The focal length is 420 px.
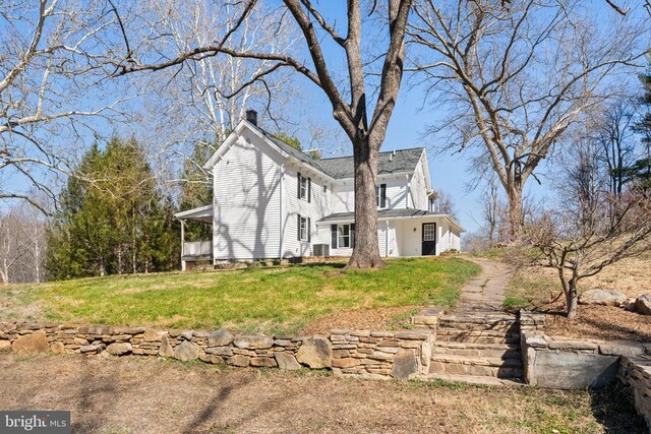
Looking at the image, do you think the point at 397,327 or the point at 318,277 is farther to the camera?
the point at 318,277

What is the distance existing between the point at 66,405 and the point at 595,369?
19.3ft

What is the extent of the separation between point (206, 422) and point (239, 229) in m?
16.6

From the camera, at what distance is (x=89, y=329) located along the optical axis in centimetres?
683

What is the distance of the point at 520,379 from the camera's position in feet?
16.7

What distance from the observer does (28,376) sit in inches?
233

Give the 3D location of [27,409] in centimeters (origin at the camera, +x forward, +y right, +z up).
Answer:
(463, -324, -210)

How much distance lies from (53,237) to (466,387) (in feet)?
86.7

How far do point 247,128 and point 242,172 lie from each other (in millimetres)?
2102

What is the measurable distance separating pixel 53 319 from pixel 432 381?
23.6 ft

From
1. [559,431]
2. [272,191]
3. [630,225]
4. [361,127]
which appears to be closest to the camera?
[559,431]

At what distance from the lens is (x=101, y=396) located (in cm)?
500

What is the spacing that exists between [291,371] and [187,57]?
870cm

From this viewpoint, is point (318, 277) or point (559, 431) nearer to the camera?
point (559, 431)

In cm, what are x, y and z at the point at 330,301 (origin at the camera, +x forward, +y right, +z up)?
(798, 9, -159)

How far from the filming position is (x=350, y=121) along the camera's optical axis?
11.2 meters

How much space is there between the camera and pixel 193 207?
27.2 meters

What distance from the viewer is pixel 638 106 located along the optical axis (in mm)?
27453

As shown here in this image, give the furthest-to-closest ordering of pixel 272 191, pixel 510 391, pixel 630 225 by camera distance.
1. pixel 272 191
2. pixel 630 225
3. pixel 510 391

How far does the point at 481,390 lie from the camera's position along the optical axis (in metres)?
4.77

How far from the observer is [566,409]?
4.19 m

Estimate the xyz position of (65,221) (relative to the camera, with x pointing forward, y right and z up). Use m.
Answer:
(24.08, -14.74, -0.23)
